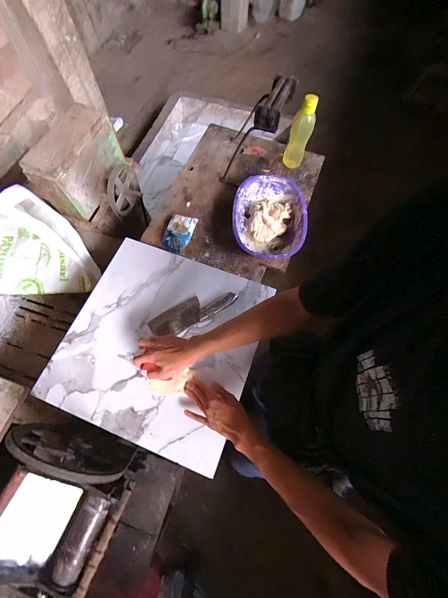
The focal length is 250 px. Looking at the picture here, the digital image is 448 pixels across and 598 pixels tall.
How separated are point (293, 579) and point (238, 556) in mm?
273

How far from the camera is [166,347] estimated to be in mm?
547

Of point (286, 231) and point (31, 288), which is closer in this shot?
point (286, 231)

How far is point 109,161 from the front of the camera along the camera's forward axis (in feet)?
3.406

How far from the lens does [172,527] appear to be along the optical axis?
120.0 cm

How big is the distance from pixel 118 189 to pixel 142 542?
119.9 centimetres

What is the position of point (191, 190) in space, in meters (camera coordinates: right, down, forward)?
(-0.116, -0.384, 0.876)

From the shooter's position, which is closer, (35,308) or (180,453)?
(180,453)

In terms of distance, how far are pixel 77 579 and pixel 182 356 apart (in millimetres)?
489

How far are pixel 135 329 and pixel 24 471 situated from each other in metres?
0.353

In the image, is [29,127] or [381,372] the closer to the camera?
[381,372]

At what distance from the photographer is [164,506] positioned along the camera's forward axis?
722 mm

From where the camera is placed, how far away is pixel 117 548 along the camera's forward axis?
2.233ft

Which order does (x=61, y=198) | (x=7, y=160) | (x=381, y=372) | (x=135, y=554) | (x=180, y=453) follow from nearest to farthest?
(x=381, y=372) < (x=180, y=453) < (x=135, y=554) < (x=61, y=198) < (x=7, y=160)

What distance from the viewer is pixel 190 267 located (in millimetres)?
741

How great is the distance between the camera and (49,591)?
47.7 centimetres

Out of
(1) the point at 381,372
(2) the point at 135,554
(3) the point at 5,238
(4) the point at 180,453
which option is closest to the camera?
(1) the point at 381,372

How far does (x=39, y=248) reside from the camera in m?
1.038

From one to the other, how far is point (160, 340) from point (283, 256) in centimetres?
40.6

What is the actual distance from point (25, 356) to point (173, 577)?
1172mm

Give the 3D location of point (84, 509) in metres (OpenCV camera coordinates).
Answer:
(-0.297, 0.449, 0.527)

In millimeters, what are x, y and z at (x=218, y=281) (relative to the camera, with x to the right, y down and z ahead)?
(-16, -50, 725)

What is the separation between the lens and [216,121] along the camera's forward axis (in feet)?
7.371
